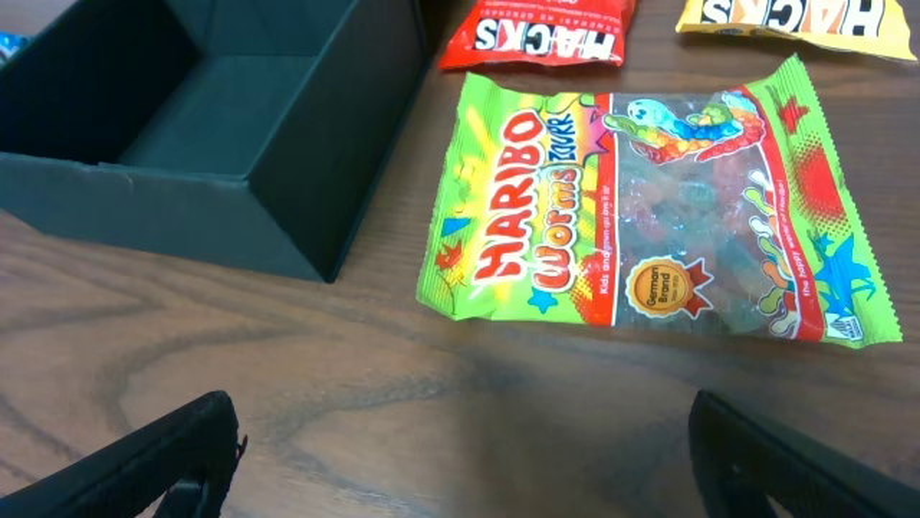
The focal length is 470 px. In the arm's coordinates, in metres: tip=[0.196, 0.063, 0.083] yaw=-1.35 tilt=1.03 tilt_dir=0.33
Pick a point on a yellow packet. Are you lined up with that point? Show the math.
Yellow packet: pixel (860, 26)
Spot straight below the gripper: (501, 492)
Offset right in the image ≈ 0.205 m
Offset up in the image ≈ 0.217 m
Image right, in the arm's axes = (cos(yaw), sin(yaw)) = (cos(-1.35), sin(-1.35)) = (0.219, -0.976)
Image up, in the arm's axes = (-sin(yaw), cos(yaw)) = (0.976, 0.219)
Move = offset right * image right + offset up * image up = 0.205 * (0.219, -0.976) + 0.217 * (0.976, 0.219) = (0.257, -0.153) m
New position = tip + move = (0.196, 0.063) + (0.257, -0.153) = (0.453, -0.090) m
Distance to move = sqrt(0.257^2 + (-0.153)^2) = 0.299 m
Lined up (within 0.02 m)? 0.299 >= 0.02, so no
